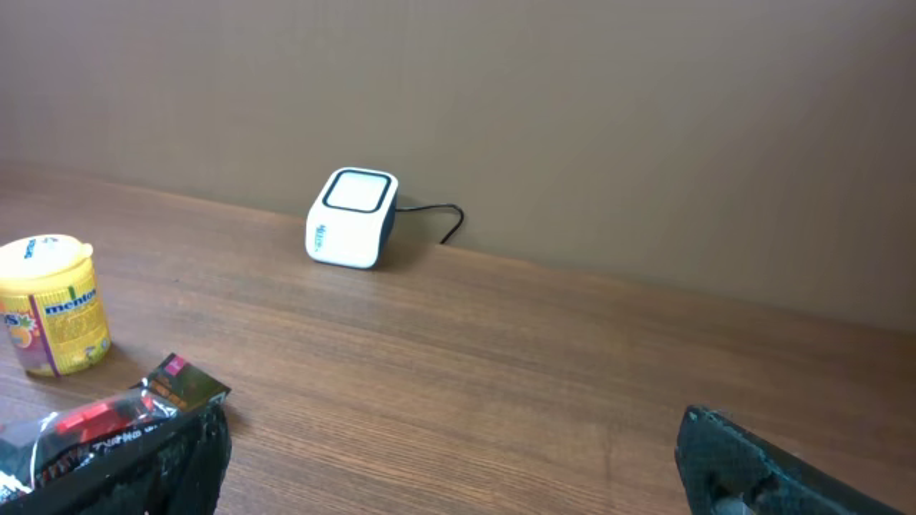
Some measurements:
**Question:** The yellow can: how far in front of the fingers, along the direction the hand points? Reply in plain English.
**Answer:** The remaining forward travel before the fingers are even with the yellow can is 0.201m.

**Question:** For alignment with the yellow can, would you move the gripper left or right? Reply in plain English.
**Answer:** The lateral correction needed for the yellow can is to the left.

